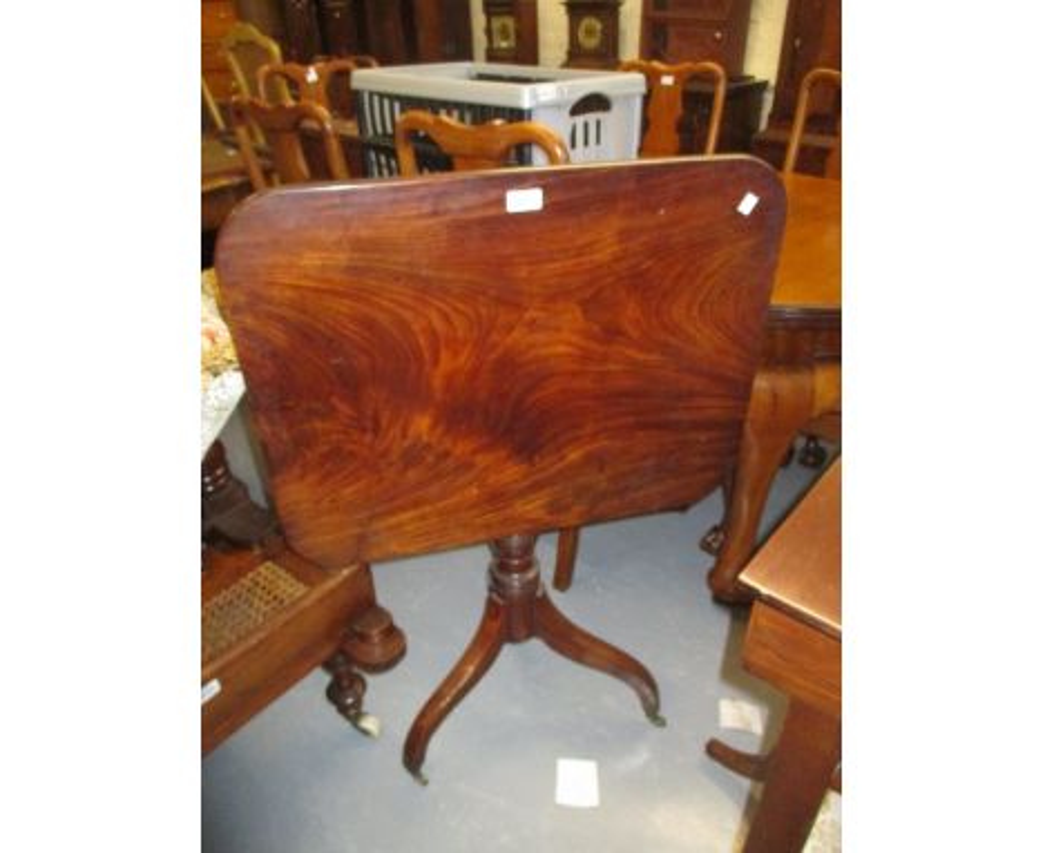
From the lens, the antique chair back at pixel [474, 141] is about 163.8cm away.
